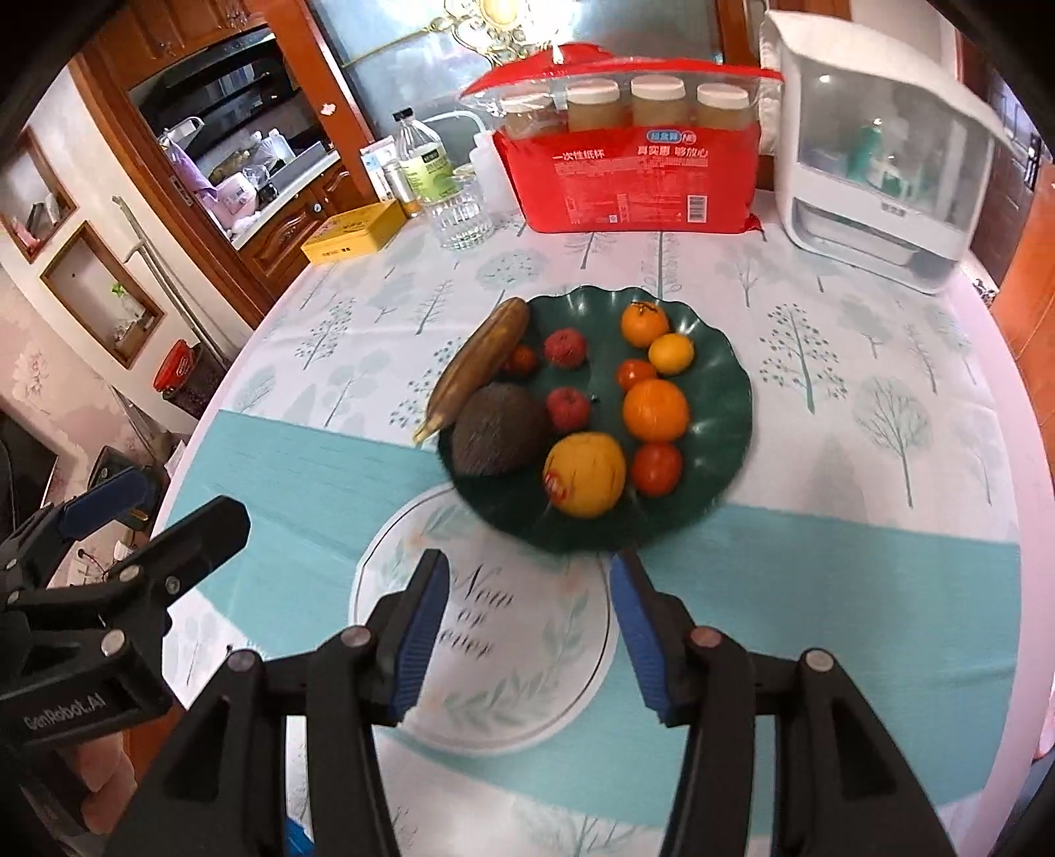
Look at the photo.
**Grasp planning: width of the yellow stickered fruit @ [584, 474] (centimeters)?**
5.0

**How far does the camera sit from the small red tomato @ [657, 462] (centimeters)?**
25.0

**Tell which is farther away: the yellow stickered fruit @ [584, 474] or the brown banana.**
brown banana

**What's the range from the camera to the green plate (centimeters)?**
28.0

